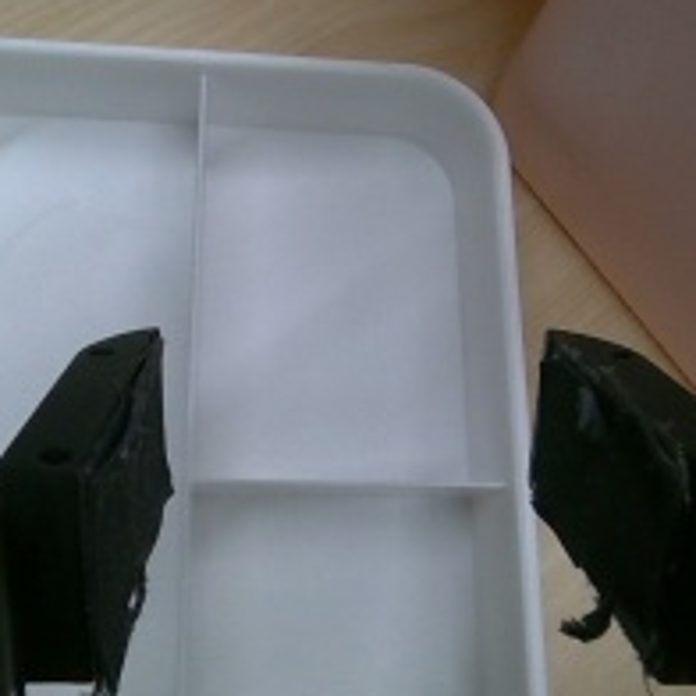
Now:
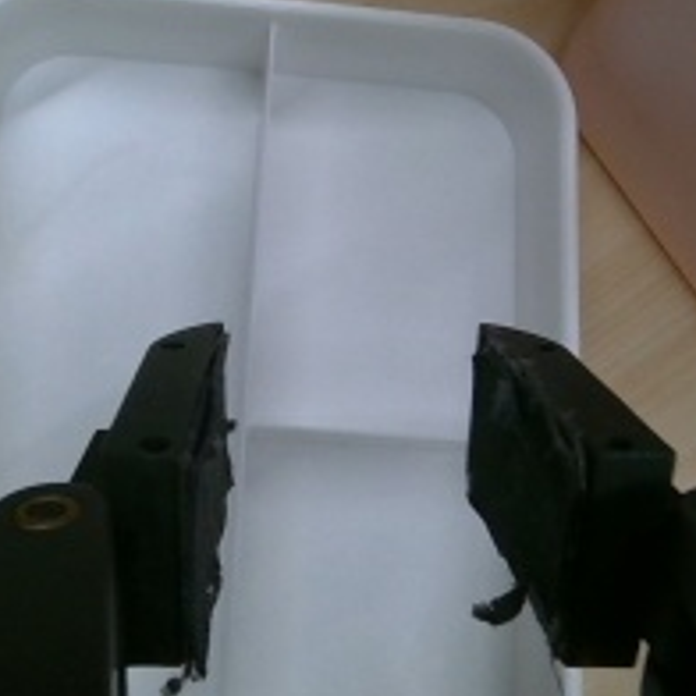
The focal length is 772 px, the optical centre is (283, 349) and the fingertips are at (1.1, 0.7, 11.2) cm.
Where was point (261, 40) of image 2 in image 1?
[194, 93]
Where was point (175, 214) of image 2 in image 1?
[114, 270]
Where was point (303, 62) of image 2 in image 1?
[238, 113]
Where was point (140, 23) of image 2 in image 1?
[72, 81]
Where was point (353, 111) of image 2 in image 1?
[290, 160]
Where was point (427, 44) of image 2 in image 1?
[360, 90]
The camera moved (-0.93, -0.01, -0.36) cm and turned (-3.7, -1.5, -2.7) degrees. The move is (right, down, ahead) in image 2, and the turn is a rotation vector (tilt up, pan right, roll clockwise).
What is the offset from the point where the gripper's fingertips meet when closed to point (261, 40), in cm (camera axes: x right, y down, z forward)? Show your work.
In image 1: (194, 93)
Lens distortion: small
Without the rotation = (194, 93) rotated by (3.7, 1.5, 2.7) degrees = (226, 34)
Shift in x = 226 - 261 = -35 px
Pixels from centre = 226 - 283 = -57 px
Depth = (focal length · move right - pixels from centre · move ahead) / shift = (772 · (-0.93) - (-57) · (-0.36)) / (-35) = (-717.96 - 20.52) / (-35) = -738.48 / (-35) = 21.1 cm
Right of the camera = (x - centre x) · depth / focal length = (261 - 283) · 21.1 / 772 = -0.6 cm
Down from the camera = (y - centre y) · depth / focal length = (40 - 349) · 21.1 / 772 = -8.4 cm
From the fingertips = (right, down, depth) - fingertips = (-0.6, -8.4, 21.1) - (1.1, 0.7, 11.2) = (-1.7, -9.1, 9.9) cm
If I closed now, would that point be between the fingertips? no
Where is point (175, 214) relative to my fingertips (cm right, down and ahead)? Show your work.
In image 1: (114, 270)
Lens distortion: small
Without the rotation = (114, 270) rotated by (3.7, 1.5, 2.7) degrees = (139, 212)
Shift in x = 139 - 175 = -36 px
Pixels from centre = 139 - 283 = -144 px
Depth = (focal length · move right - pixels from centre · move ahead) / shift = (772 · (-0.93) - (-144) · (-0.36)) / (-36) = (-717.96 - 51.84) / (-36) = -769.8 / (-36) = 21.4 cm
Right of the camera = (x - centre x) · depth / focal length = (175 - 283) · 21.4 / 772 = -3.0 cm
Down from the camera = (y - centre y) · depth / focal length = (214 - 349) · 21.4 / 772 = -3.7 cm
From the fingertips = (right, down, depth) - fingertips = (-3.0, -3.7, 21.4) - (1.1, 0.7, 11.2) = (-4.1, -4.4, 10.2) cm
If I closed now, would that point be between the fingertips? no
